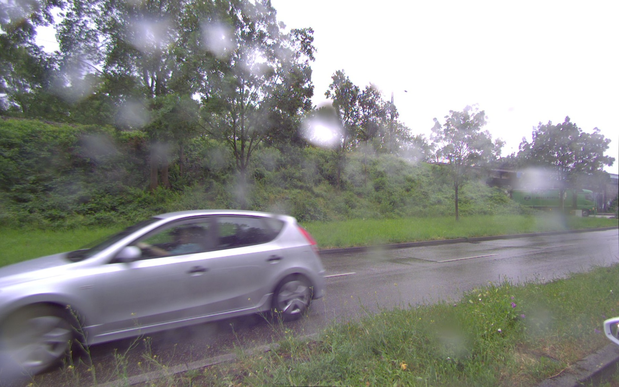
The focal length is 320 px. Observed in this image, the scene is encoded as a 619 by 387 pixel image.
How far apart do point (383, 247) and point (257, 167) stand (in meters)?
12.4

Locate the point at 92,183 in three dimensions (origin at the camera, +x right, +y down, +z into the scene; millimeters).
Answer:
(-11003, -610, 15941)

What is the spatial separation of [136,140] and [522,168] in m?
33.3

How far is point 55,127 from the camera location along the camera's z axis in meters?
19.4

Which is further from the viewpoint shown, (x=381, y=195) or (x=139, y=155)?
(x=381, y=195)

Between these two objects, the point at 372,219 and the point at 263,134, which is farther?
the point at 372,219

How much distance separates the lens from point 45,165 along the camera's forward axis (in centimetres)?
1633

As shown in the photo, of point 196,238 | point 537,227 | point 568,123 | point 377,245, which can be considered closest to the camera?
point 196,238

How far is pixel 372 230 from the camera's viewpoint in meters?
13.1

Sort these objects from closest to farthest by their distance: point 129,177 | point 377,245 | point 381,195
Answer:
point 377,245 < point 129,177 < point 381,195

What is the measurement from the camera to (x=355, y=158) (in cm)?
3069

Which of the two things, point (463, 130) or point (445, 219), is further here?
point (445, 219)

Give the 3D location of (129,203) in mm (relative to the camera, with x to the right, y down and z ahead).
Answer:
(-8485, 362, 14746)

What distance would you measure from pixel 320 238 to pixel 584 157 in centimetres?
3343

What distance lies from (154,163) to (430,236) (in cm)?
1457

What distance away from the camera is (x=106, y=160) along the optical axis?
696 inches

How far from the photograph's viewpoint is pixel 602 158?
25.6m

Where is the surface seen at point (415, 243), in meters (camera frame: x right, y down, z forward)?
(4.24, 1.88, 13.01)

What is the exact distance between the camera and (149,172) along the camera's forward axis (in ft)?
56.4

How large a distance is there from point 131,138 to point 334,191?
45.1 feet

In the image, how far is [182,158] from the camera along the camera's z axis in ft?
62.7

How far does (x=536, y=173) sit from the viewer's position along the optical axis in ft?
97.1

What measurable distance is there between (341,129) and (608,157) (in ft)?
70.5
